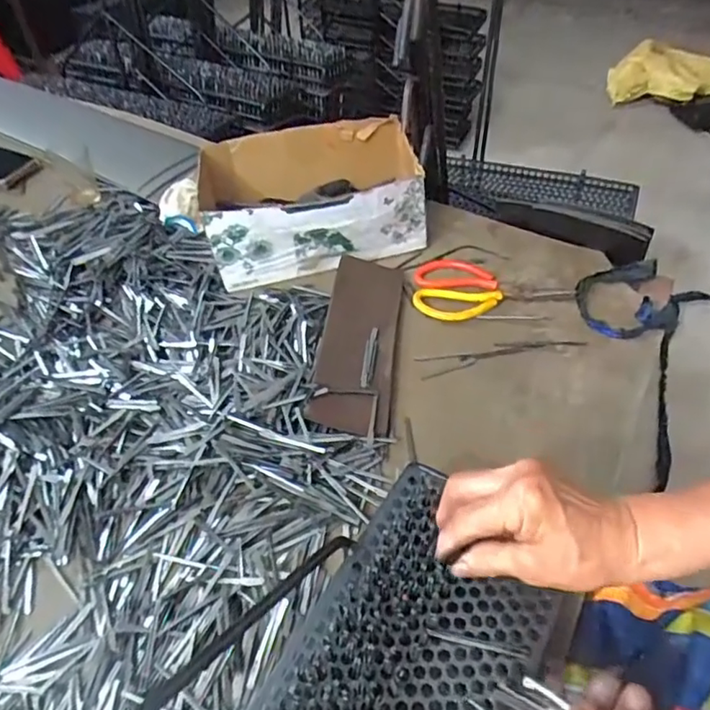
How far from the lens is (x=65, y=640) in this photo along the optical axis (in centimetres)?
46.3

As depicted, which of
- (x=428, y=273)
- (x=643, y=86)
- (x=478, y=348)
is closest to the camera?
(x=478, y=348)

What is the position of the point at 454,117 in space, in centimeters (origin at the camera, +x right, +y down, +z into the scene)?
(34.4, -81.9, 200.0)

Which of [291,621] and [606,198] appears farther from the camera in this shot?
[606,198]

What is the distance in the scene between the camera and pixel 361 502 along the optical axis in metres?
0.532

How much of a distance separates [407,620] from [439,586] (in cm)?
3.2

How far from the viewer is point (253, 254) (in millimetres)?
737

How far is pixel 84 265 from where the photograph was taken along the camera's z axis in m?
0.800

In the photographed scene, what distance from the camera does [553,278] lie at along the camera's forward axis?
0.717m

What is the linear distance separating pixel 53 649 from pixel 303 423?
0.273m

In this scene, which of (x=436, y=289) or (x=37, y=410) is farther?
(x=436, y=289)

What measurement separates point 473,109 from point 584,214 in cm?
142.5

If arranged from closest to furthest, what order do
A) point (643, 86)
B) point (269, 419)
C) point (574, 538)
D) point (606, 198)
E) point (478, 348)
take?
point (574, 538)
point (269, 419)
point (478, 348)
point (606, 198)
point (643, 86)

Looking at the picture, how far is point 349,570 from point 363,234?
0.444 meters

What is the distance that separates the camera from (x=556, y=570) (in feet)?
1.116

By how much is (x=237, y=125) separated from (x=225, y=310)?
66.3 cm

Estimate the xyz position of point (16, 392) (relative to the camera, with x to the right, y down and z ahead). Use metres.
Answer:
(-0.374, 0.041, 0.641)

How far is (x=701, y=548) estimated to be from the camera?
0.338 m

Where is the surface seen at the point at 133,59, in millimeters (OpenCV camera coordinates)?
(-526, -702, 1377)

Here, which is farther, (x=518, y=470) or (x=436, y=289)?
(x=436, y=289)

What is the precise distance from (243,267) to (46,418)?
0.947 feet

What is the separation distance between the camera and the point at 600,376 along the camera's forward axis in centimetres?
60.1

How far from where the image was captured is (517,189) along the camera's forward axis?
103.8 cm
